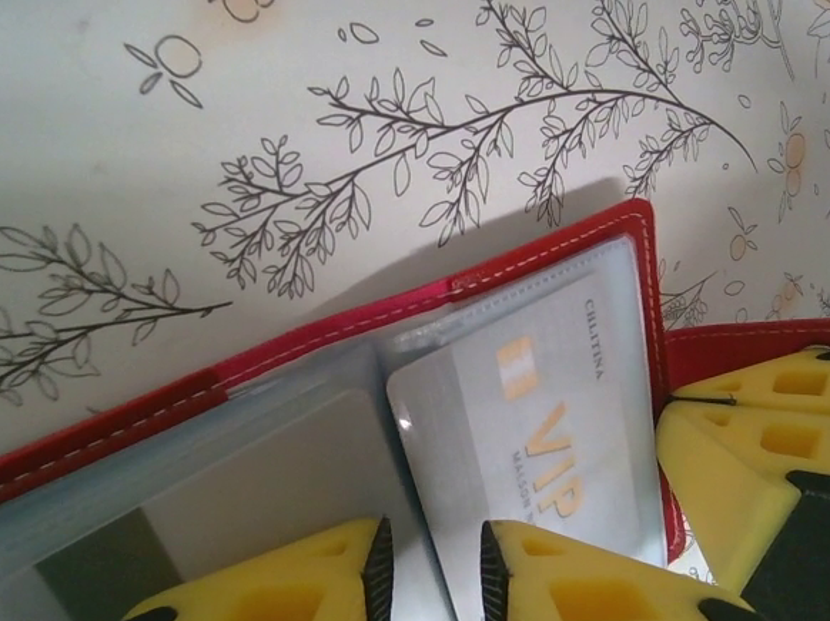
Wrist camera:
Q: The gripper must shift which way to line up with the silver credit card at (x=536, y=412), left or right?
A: Right.
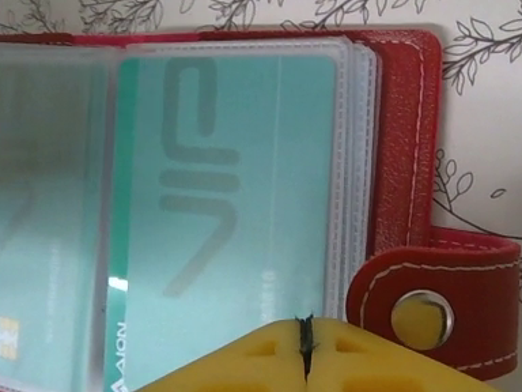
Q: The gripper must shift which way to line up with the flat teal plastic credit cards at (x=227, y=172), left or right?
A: Left.
